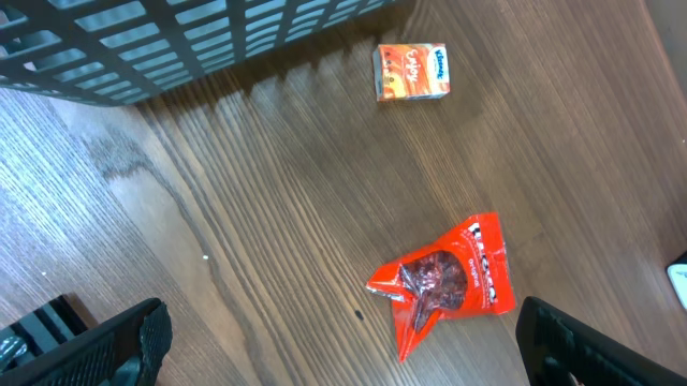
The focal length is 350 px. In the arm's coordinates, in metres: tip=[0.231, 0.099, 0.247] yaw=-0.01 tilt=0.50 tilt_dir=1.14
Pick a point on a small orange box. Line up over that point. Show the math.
Small orange box: at (411, 64)
Where the gripper would land: (285, 227)
Offset right in the picture ≈ 0.119 m
Offset up in the picture ≈ 0.163 m
Picture right, in the arm's axes = (cos(yaw), sin(yaw)) = (cos(-0.01), sin(-0.01)) = (1.000, -0.010)
Picture up, in the arm's axes = (-sin(yaw), cos(yaw)) = (0.010, 1.000)
Move = offset right × picture right + offset up × picture up = 0.119 × (1.000, -0.010) + 0.163 × (0.010, 1.000) = (0.121, 0.162) m
New position = tip + move = (0.231, 0.099) + (0.121, 0.162) = (0.352, 0.261) m
Distance to move = √(0.121² + 0.162²) = 0.202 m
Lined up to begin with (within 0.02 m)? 0.202 ≥ 0.02, so no
